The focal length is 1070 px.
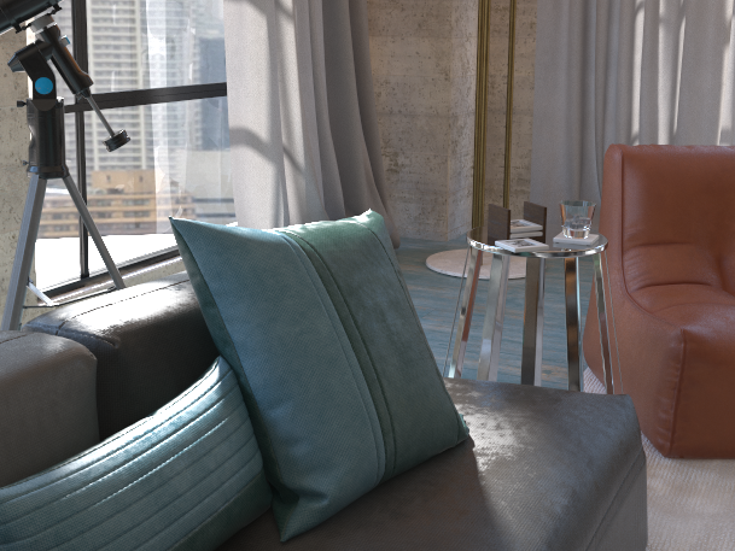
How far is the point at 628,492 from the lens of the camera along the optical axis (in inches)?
84.9

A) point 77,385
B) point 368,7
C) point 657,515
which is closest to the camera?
point 77,385

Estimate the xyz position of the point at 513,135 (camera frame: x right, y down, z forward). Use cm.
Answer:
(80, -77, 580)

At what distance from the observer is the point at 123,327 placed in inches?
66.1

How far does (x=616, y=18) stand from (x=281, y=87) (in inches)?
73.1

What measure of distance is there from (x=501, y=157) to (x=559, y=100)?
0.54 metres

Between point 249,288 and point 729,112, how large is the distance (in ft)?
13.2

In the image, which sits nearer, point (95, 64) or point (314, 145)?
point (95, 64)

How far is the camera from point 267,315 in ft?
5.56

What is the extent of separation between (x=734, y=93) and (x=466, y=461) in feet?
12.4

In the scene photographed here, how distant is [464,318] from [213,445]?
1.21 metres

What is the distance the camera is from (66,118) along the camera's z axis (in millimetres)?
3752

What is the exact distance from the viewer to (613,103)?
17.5ft

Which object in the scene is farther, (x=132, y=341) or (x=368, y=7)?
(x=368, y=7)

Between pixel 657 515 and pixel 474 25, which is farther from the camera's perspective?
pixel 474 25

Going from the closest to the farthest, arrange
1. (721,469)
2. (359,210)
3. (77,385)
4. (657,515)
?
(77,385) < (657,515) < (721,469) < (359,210)

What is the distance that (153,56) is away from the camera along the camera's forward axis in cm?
414

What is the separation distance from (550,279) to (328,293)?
314 centimetres

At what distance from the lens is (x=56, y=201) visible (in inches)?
148

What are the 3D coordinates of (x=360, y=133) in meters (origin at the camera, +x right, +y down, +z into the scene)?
(-0.03, -0.65, 4.88)

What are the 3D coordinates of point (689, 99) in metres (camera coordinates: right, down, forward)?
(1.55, -0.84, 5.03)

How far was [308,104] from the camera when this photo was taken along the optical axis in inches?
183

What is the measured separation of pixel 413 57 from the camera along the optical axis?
5401mm
